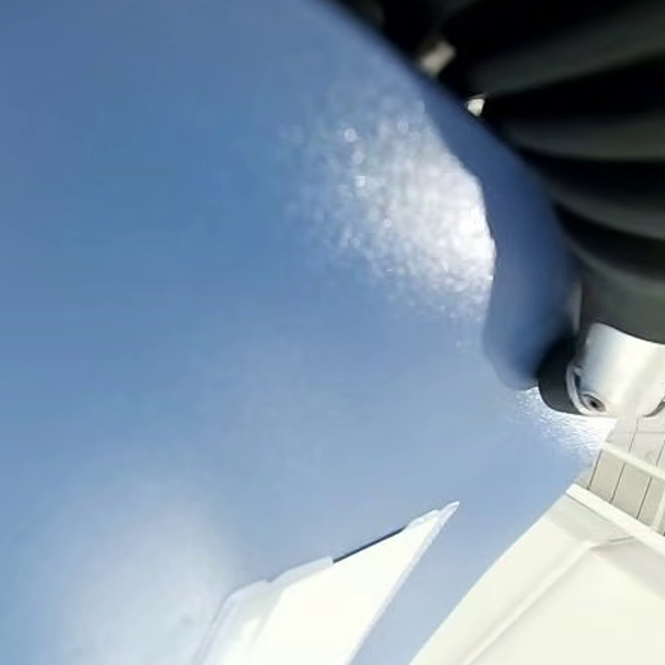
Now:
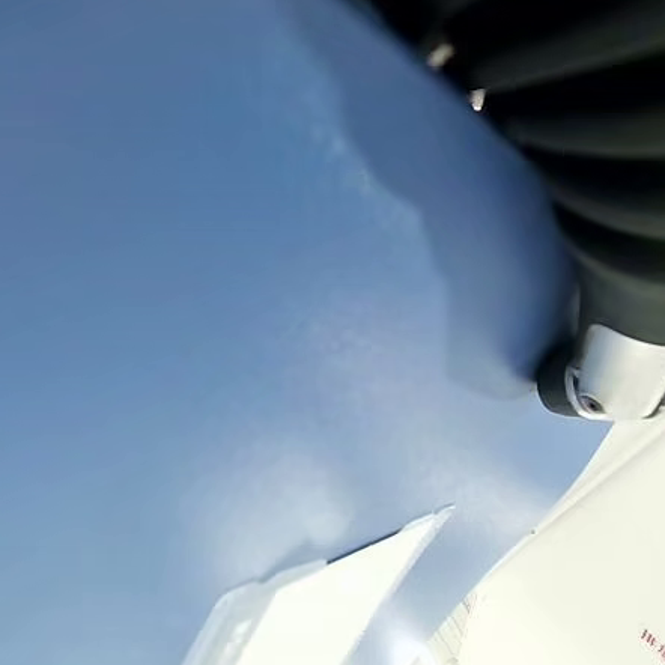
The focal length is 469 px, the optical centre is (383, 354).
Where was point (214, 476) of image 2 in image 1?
out of view
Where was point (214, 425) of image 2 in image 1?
out of view
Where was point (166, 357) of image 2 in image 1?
out of view
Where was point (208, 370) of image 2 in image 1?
out of view
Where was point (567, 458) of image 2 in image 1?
[369, 655]
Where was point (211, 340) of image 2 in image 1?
out of view
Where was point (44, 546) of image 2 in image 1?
out of view
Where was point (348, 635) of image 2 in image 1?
out of view
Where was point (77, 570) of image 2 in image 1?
out of view
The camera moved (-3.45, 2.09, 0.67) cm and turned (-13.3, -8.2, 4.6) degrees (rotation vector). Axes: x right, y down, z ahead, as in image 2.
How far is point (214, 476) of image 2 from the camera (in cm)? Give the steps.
Same point in image 1: out of view, so can't triangulate
Estimated depth ~ 7.7 cm
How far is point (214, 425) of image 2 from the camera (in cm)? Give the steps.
Same point in image 1: out of view, so can't triangulate
Estimated depth ~ 7.1 cm
